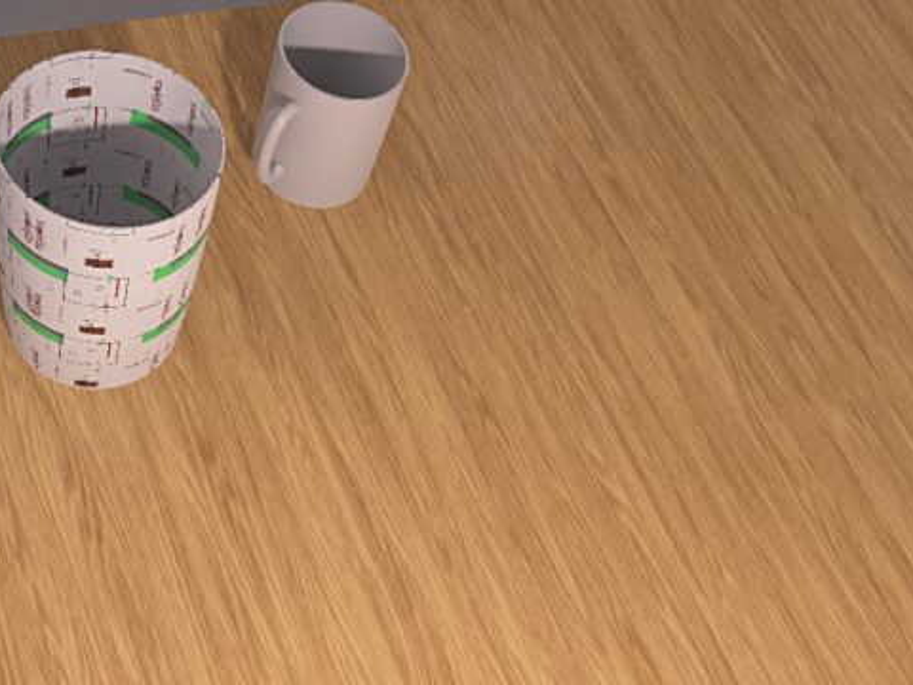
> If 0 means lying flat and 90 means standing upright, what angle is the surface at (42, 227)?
Roughly 90°
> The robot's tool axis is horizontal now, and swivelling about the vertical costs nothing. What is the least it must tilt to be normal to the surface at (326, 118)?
Roughly 0°
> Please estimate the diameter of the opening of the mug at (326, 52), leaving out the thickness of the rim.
Roughly 3.5 inches
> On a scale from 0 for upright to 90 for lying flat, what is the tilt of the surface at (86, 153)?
Roughly 2°
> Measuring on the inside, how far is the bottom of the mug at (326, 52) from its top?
Roughly 4.7 inches
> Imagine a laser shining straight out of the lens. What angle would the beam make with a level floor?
Roughly 55°
